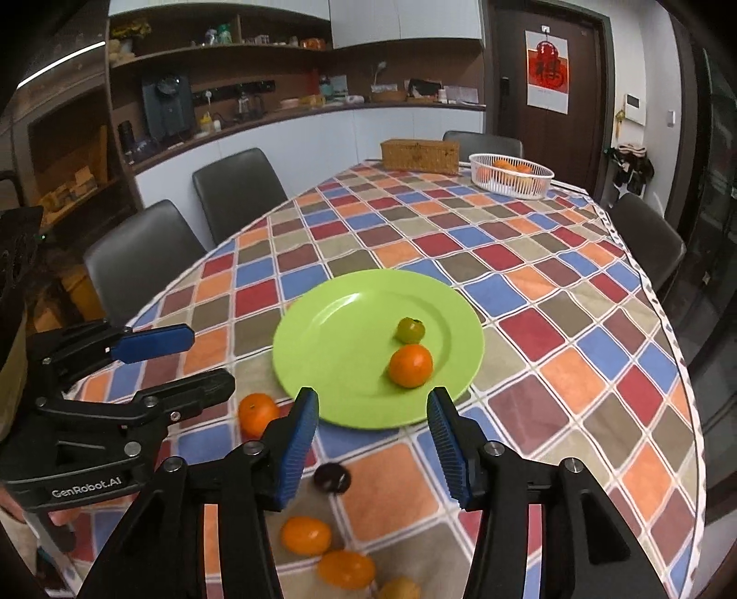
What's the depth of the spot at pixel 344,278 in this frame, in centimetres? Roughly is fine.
Somewhere near 37 cm.
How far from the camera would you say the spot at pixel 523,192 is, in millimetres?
Approximately 652 mm.
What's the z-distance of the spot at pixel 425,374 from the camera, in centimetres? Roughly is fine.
Its depth is about 24 cm.
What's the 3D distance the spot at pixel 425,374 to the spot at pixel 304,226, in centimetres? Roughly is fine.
It's about 44 cm.
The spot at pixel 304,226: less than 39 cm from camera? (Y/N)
N
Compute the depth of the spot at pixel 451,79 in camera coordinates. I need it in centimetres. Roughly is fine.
142 cm.
